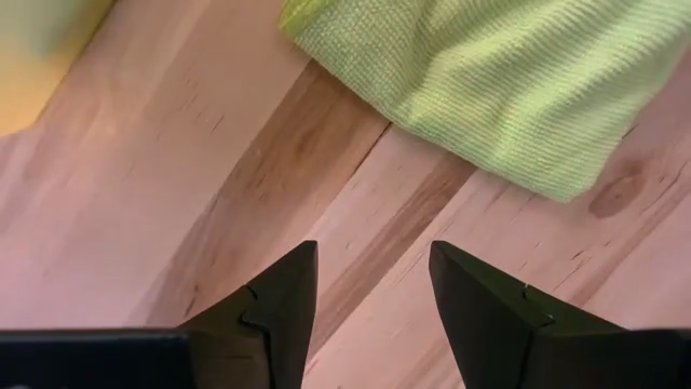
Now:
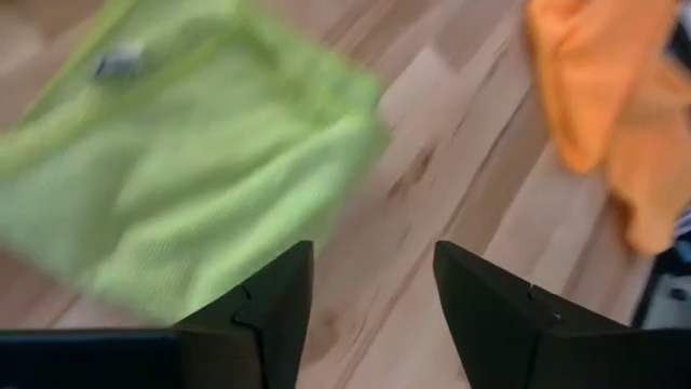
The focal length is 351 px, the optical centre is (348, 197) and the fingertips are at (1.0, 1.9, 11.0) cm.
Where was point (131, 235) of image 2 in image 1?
[447, 56]
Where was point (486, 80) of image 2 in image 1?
out of view
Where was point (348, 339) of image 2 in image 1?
[653, 192]
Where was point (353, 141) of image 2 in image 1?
out of view
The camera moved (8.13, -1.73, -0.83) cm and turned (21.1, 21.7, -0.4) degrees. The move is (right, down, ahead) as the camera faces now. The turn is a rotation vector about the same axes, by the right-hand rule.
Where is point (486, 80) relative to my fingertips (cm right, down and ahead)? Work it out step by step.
In image 1: out of view, so can't triangulate
Depth by eye: about 27.3 cm
Right of the camera = (x - centre x) * depth / focal length = (486 - 348) * 27.3 / 351 = 10.7 cm
Down from the camera = (y - centre y) * depth / focal length = (80 - 197) * 27.3 / 351 = -9.1 cm
Offset = (right, down, depth) - fingertips = (10.7, -9.1, 27.3) - (1.0, 1.9, 11.0) = (9.7, -11.0, 16.3) cm
Between the fingers? no
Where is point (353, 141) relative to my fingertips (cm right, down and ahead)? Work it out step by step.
In image 1: out of view, so can't triangulate
Depth by eye: about 17.3 cm
Right of the camera = (x - centre x) * depth / focal length = (353 - 348) * 17.3 / 351 = 0.2 cm
Down from the camera = (y - centre y) * depth / focal length = (141 - 197) * 17.3 / 351 = -2.8 cm
Offset = (right, down, depth) - fingertips = (0.2, -2.8, 17.3) - (1.0, 1.9, 11.0) = (-0.8, -4.7, 6.3) cm
Between the fingers? no
